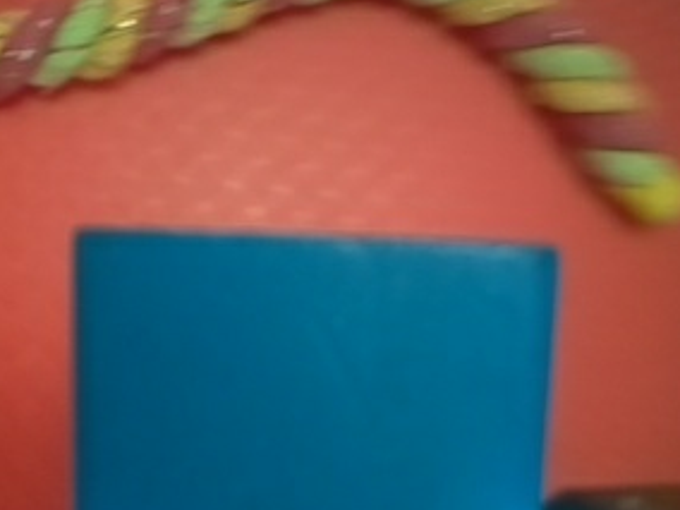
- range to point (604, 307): 0.203 metres.
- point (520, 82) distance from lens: 0.200 metres.
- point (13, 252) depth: 0.173 metres.
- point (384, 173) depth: 0.192 metres.
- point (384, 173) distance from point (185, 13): 0.058 metres.
